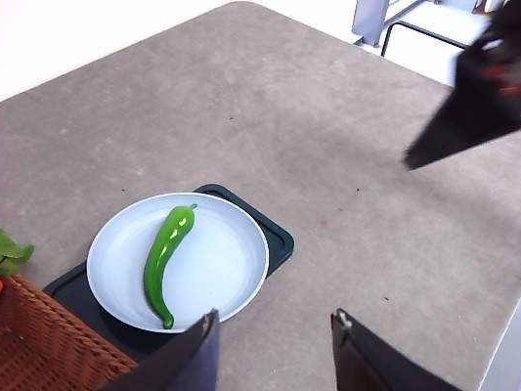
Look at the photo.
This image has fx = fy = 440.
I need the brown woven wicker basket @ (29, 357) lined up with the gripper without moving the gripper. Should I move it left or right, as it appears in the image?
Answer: Right
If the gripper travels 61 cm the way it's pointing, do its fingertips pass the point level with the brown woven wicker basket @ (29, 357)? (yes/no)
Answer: Yes
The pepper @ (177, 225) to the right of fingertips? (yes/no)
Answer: No
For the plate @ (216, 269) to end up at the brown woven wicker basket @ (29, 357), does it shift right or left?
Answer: Left
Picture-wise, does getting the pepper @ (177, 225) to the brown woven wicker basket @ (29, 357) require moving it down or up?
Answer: Down
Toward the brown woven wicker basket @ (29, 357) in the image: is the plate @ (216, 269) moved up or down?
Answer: Down
